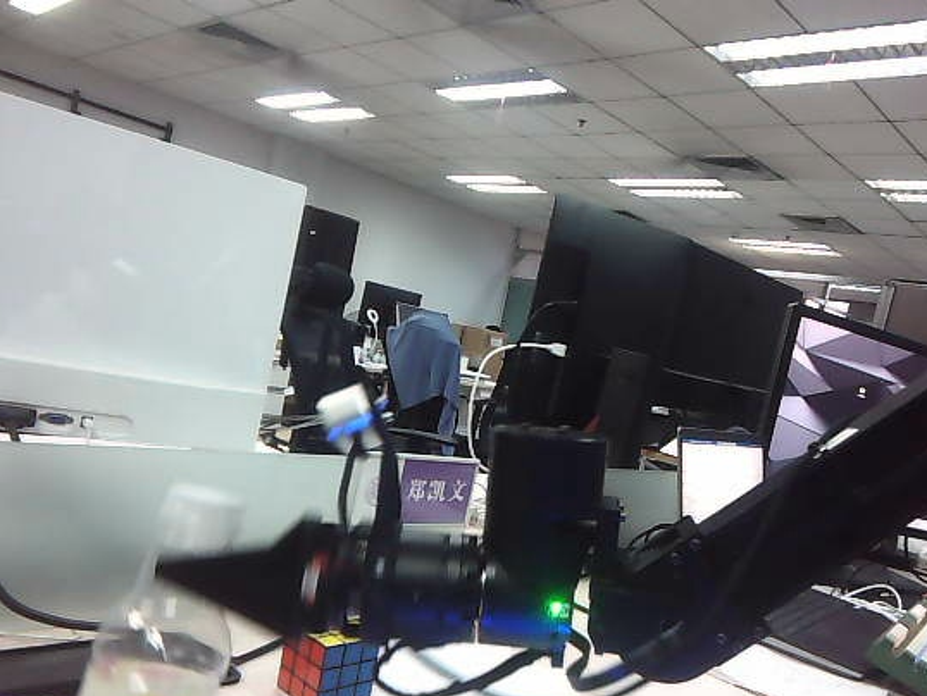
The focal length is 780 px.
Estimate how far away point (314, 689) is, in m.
0.630
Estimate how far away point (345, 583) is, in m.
0.378
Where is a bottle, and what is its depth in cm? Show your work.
Location: (159, 658)
Edge pixels: (94, 646), (219, 683)
Size in pixels = √((219 - 94)² + (683 - 646)²) = 130 px
True size ≈ 6.0 cm
Depth = focal length × true size / size in pixels = 780 × 6.0 / 130 = 36.0 cm
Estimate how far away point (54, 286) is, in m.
0.779
